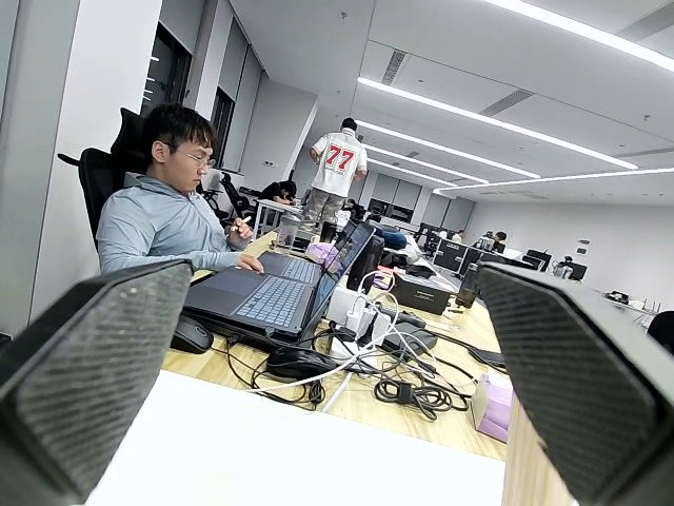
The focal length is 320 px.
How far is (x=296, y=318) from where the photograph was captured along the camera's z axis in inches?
26.79

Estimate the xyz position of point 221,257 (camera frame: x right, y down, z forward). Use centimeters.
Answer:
(-34.6, -1.4, 96.6)

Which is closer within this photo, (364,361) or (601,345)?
(601,345)

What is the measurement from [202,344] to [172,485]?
0.253 metres

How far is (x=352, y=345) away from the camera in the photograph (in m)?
0.648

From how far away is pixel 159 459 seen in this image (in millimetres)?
323

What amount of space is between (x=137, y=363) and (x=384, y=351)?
671 mm

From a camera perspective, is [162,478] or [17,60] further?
[17,60]

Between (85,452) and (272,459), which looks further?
(272,459)

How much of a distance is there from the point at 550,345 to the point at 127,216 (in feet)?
3.534

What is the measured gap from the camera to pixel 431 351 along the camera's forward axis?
2.693 ft

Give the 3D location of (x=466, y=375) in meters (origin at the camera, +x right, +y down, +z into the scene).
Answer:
(0.301, 0.262, 0.735)

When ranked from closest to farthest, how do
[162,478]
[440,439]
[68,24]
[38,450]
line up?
[38,450]
[162,478]
[440,439]
[68,24]

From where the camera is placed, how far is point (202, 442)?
14.10 inches

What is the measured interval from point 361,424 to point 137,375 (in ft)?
1.497

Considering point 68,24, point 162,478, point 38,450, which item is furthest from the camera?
point 68,24

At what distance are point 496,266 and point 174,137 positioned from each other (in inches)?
44.53

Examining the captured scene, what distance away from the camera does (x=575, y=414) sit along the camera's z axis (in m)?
0.058

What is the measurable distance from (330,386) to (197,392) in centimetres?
21.0

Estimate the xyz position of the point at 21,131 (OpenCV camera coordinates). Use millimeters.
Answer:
(-1101, -459, 1095)

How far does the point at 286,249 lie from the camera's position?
1627 mm

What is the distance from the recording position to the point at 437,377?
679mm

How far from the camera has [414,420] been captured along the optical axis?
516 mm
